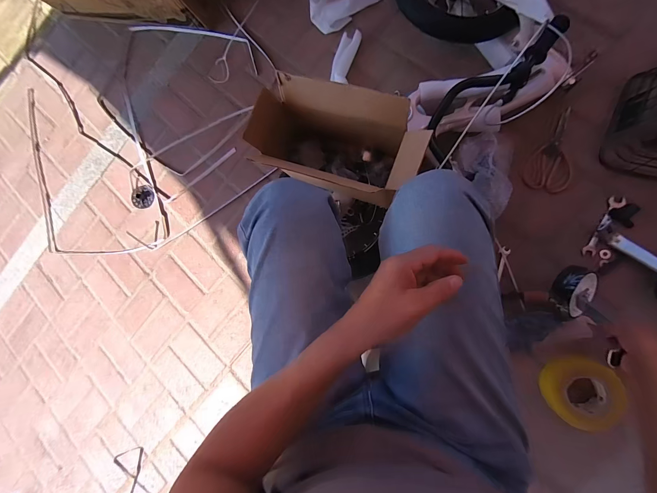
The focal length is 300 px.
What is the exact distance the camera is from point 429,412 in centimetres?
36.0

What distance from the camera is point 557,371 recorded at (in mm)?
670

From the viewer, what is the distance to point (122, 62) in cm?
102.4

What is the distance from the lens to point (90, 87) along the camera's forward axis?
40.88 inches

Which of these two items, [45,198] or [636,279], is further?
[45,198]

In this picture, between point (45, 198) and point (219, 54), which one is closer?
point (219, 54)

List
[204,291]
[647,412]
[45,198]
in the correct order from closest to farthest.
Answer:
1. [647,412]
2. [204,291]
3. [45,198]

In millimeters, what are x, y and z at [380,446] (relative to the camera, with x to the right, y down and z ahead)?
(55, 211, 317)

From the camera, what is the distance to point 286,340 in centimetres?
36.8

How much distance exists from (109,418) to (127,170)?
800 mm

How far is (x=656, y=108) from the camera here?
2.020 ft

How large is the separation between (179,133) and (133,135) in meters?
0.172

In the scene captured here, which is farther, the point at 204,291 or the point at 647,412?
the point at 204,291

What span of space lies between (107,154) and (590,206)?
4.652ft

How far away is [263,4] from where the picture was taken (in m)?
0.915

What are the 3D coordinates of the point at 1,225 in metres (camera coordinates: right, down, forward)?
(-1.210, -0.077, 1.109)

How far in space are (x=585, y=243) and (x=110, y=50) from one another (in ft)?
5.107

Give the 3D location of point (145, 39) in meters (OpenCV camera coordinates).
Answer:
(-0.611, -0.693, 1.003)

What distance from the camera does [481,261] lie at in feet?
1.164

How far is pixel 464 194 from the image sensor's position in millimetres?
361

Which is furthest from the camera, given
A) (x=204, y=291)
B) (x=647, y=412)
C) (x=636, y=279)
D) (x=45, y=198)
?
(x=45, y=198)

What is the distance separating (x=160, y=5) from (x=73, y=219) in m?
0.746

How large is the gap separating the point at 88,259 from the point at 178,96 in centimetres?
61.9
